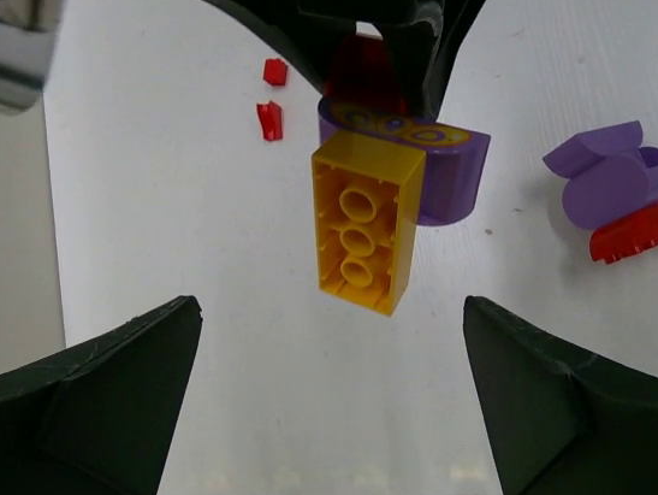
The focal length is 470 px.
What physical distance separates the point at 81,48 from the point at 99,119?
0.099 m

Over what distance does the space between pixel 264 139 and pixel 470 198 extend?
1.062 ft

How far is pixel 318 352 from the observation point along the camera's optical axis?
1.378ft

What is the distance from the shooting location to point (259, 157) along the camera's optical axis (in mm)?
459

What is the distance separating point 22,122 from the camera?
22.44 inches

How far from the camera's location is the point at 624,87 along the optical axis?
1.088 ft

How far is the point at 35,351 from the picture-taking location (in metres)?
0.524

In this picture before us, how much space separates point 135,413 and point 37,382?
29mm

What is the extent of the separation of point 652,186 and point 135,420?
296 millimetres

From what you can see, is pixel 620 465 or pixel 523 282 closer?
pixel 620 465

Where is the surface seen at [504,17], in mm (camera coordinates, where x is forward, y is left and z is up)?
(370, -140, 183)

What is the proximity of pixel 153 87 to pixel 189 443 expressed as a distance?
1.242ft

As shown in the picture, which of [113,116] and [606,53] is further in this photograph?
[113,116]

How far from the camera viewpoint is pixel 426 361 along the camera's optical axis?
1.244 ft

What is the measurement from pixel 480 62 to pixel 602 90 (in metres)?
0.094

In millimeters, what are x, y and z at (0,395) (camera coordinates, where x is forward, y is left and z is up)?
(74, 51, -23)

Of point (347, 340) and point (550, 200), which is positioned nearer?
point (550, 200)

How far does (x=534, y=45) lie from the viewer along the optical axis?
1.180ft

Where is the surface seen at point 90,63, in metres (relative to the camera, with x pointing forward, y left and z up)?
(0.566, 0.282, 0.218)

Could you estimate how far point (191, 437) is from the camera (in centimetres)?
47.1

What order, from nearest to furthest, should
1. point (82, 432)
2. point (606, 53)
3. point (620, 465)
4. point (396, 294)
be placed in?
point (620, 465), point (82, 432), point (396, 294), point (606, 53)

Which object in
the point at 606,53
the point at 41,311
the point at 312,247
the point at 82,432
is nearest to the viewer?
the point at 82,432

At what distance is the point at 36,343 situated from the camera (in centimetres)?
52.7
